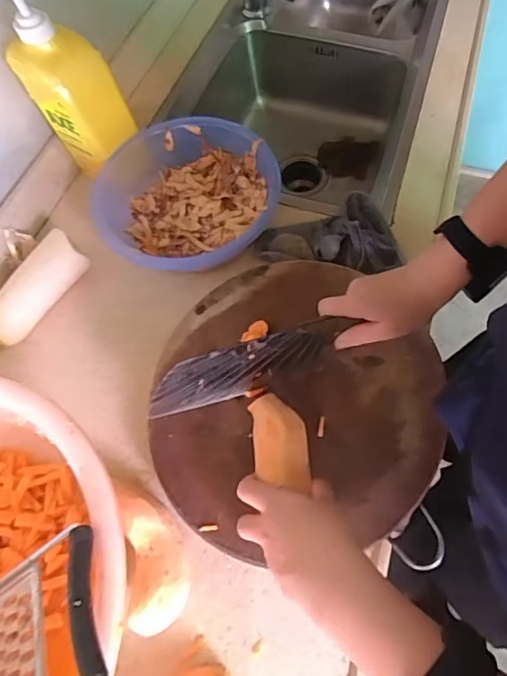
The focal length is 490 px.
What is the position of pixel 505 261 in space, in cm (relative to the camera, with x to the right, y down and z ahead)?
(25.1, -7.7, 45.0)

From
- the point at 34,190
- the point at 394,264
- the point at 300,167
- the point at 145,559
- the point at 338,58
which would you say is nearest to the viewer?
the point at 145,559

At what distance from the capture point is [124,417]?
58.9 cm

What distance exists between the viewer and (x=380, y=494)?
48.1 centimetres

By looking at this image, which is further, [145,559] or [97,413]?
[97,413]

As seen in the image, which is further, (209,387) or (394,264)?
(394,264)

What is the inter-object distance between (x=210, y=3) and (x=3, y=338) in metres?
0.690

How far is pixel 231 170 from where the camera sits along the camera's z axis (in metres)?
0.647

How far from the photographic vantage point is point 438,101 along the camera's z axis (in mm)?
705

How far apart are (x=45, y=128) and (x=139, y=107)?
228 mm

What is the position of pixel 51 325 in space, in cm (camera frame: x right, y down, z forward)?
(-23.7, -2.6, 63.6)

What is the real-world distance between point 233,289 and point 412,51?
59.9 centimetres

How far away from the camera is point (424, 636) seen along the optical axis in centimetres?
32.0

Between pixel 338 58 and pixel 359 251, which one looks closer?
pixel 359 251

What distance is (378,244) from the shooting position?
581mm

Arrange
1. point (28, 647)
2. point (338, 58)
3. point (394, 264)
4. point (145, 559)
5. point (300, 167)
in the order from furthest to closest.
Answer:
1. point (300, 167)
2. point (338, 58)
3. point (394, 264)
4. point (145, 559)
5. point (28, 647)

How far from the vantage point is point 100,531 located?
42.3cm

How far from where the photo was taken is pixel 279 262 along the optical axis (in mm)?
580

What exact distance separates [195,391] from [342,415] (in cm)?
14.8

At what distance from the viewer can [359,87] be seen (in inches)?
34.18

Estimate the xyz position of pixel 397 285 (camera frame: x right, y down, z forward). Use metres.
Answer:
(0.141, -0.053, 0.458)

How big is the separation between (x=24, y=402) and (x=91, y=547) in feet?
0.446

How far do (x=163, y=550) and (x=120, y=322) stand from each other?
0.852 feet
